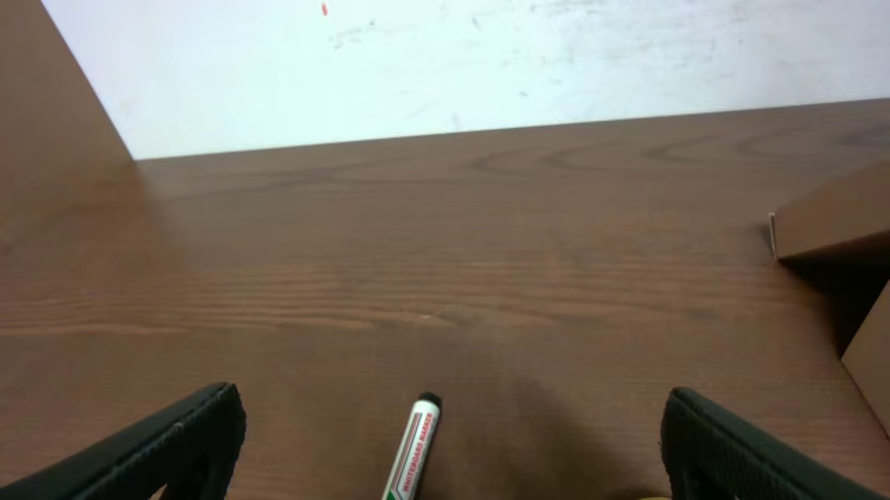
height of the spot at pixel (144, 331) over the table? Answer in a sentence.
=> Measured up from the table, the spot at pixel (144, 331) is at 0 centimeters.
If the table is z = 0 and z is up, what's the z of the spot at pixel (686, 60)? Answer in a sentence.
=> Measured up from the table, the spot at pixel (686, 60) is at 7 centimeters.
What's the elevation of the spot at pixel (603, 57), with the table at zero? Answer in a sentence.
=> Measured up from the table, the spot at pixel (603, 57) is at 8 centimeters.
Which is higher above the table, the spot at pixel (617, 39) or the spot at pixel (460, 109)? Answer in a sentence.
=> Of the spot at pixel (617, 39) and the spot at pixel (460, 109), the spot at pixel (617, 39) is higher.
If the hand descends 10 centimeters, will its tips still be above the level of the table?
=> Yes.
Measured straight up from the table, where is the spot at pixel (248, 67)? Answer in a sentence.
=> Relative to the table, the height of the spot at pixel (248, 67) is 11 centimeters.
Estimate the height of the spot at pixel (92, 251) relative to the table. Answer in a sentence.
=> Measured up from the table, the spot at pixel (92, 251) is at 0 centimeters.
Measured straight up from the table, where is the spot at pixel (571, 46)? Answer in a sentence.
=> The spot at pixel (571, 46) is 10 centimeters above the table.
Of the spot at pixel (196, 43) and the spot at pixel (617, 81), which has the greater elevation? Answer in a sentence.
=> Of the spot at pixel (196, 43) and the spot at pixel (617, 81), the spot at pixel (196, 43) is higher.
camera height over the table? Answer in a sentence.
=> The camera is 24 centimeters above the table.
